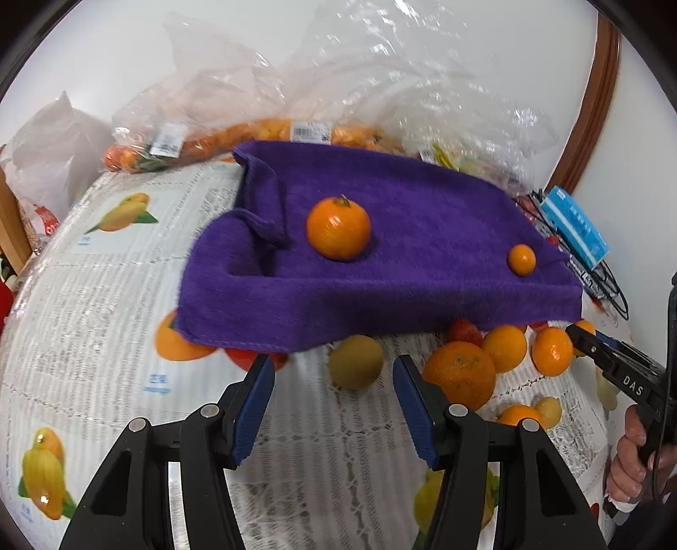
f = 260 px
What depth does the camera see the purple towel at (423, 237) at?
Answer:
22.4 cm
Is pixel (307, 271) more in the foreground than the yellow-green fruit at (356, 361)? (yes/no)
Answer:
no
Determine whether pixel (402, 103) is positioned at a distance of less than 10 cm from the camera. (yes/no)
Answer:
no
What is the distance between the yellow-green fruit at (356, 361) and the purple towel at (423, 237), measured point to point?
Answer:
15.1 cm
